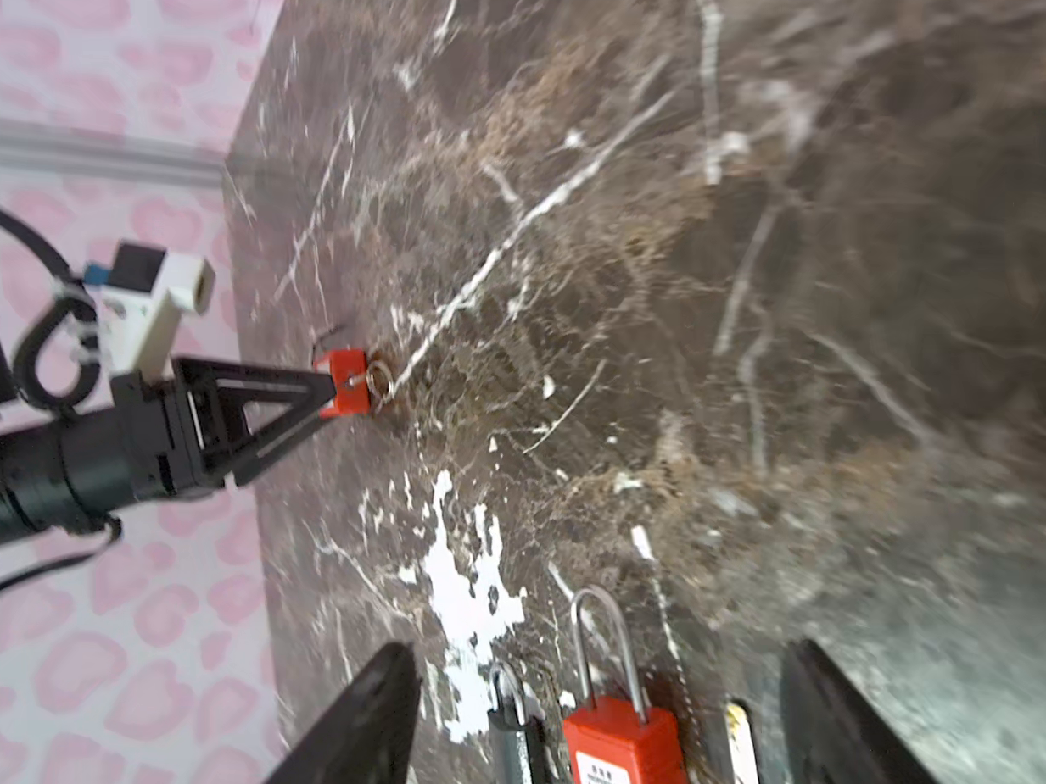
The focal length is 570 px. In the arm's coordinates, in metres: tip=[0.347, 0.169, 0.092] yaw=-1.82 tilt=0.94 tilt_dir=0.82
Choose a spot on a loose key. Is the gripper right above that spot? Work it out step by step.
Loose key: pixel (745, 763)
Going straight down, the gripper lands at: (827, 544)
Offset right in the image: about -0.023 m
Offset up in the image: about -0.069 m
Image right, in the arm's axes = (cos(yaw), sin(yaw)) = (cos(-1.82), sin(-1.82)) = (-0.247, -0.969)
Image up, in the arm's axes = (-sin(yaw), cos(yaw)) = (0.969, -0.247)
Move = offset right * image right + offset up * image up = -0.023 * (-0.247, -0.969) + (-0.069) * (0.969, -0.247) = (-0.061, 0.039) m
Goal = tip + move = (0.347, 0.169) + (-0.061, 0.039) = (0.286, 0.208) m
Length of the move = sqrt((-0.061)^2 + 0.039^2) = 0.072 m
Lined up (within 0.02 m)? 0.072 >= 0.02, so no
